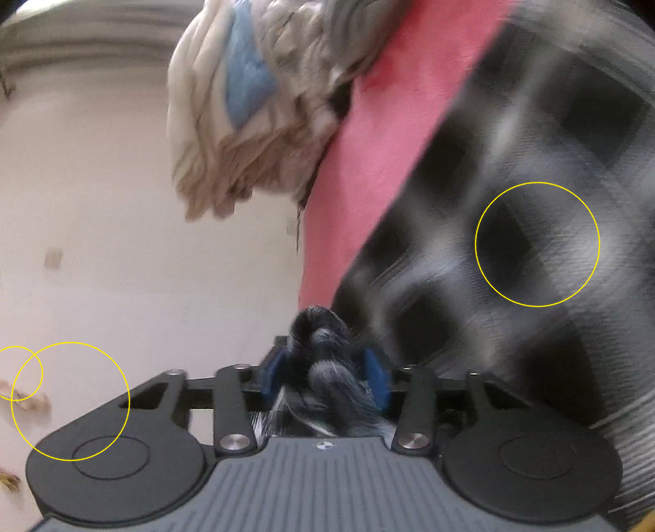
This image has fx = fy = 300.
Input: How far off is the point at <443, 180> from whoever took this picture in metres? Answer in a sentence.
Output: From where the picture was taken, the point at <443, 180> is about 0.113 m away.
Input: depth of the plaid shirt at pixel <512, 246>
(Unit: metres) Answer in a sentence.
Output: The plaid shirt at pixel <512, 246> appears at a camera distance of 0.081 m.
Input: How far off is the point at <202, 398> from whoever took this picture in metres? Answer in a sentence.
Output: The distance between the lens and the point at <202, 398> is 0.080 m.
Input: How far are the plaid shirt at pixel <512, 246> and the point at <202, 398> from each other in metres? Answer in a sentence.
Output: The segment joining the plaid shirt at pixel <512, 246> and the point at <202, 398> has a length of 0.105 m.
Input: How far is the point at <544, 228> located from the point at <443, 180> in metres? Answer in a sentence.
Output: The segment joining the point at <544, 228> and the point at <443, 180> has a length of 0.054 m.
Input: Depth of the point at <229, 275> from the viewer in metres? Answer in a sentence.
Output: Seen from the camera, the point at <229, 275> lies at a depth of 1.142 m.
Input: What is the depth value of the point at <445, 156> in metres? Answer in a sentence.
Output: Seen from the camera, the point at <445, 156> lies at a depth of 0.111 m.
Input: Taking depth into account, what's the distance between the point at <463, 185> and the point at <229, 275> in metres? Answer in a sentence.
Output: The 3D distance between the point at <463, 185> and the point at <229, 275> comes to 1.122 m.
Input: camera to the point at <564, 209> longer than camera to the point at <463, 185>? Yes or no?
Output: No.
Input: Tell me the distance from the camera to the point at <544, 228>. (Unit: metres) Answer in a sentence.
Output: The camera depth at the point at <544, 228> is 0.068 m.
